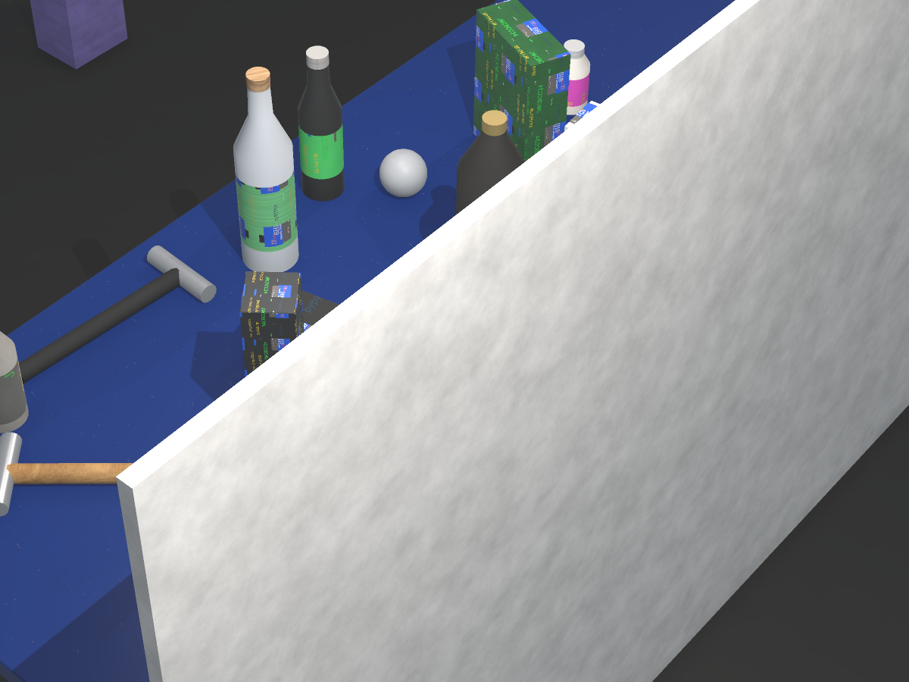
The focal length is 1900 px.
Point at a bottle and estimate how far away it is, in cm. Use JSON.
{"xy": [265, 183], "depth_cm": 242.3}
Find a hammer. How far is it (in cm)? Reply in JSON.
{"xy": [122, 310], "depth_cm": 244.6}
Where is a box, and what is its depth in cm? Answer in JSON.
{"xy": [520, 76], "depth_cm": 255.2}
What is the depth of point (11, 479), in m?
2.242
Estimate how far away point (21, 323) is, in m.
3.529
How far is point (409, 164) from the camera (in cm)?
260.5
